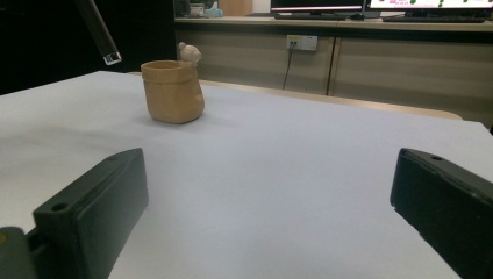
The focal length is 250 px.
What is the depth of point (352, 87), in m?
1.444
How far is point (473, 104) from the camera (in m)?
1.230
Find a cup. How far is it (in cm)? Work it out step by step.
Position in the image: (171, 85)
Opposite edges: (145, 96), (199, 87)
Size in pixels = sqrt((199 - 145)**2 + (96 - 87)**2) = 55 px
Real size ~ 7.7 cm
Distance from the camera = focal length * real size / size in pixels = 250 * 7.7 / 55 = 35.0 cm
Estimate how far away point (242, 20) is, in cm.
149.0
